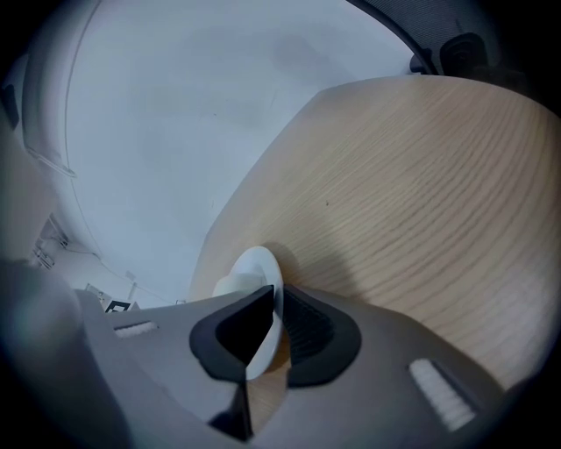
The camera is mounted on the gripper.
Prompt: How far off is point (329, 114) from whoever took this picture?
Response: Point (329, 114) sits about 221 mm away.

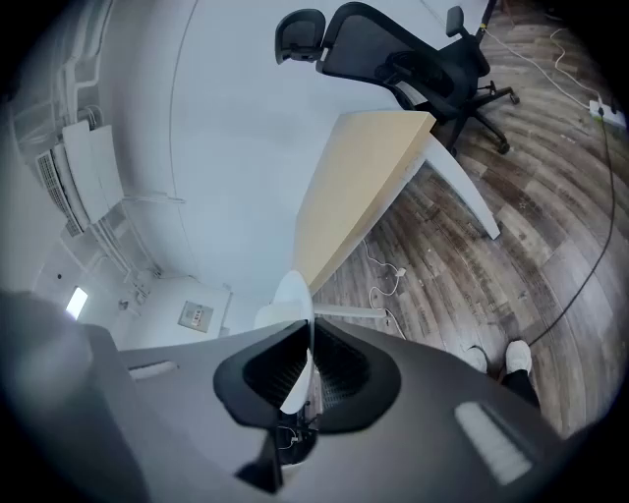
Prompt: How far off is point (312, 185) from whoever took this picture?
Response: Point (312, 185) sits about 1109 mm away.

